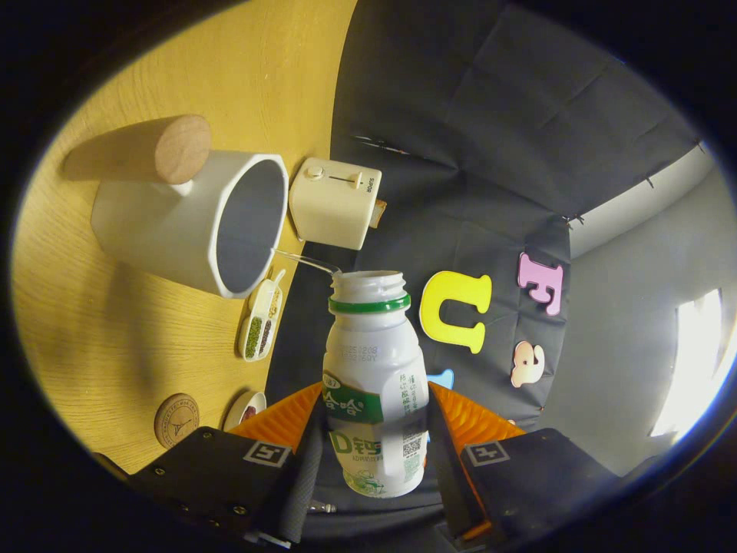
**Say the depth of the point at (487, 415).
A: 439 millimetres
B: 259 millimetres
C: 152 millimetres
D: 90 millimetres**
D

**i need the depth for the point at (449, 227)
A: 1253 millimetres
B: 854 millimetres
C: 582 millimetres**
B

**The point at (463, 296): less than 400 millimetres from camera?
A: No
B: Yes**
A

**Estimate depth: the point at (355, 233).
A: 480 millimetres
B: 873 millimetres**
A

**What depth does the camera see the point at (250, 132) at?
A: 558 millimetres
B: 221 millimetres
C: 352 millimetres
D: 140 millimetres**
B

**Give the depth of the point at (466, 243) relative to the camera.
A: 853 millimetres
B: 433 millimetres**
A

**What depth does the camera see the point at (243, 445) at?
A: 31 millimetres
B: 61 millimetres
C: 16 millimetres**
B

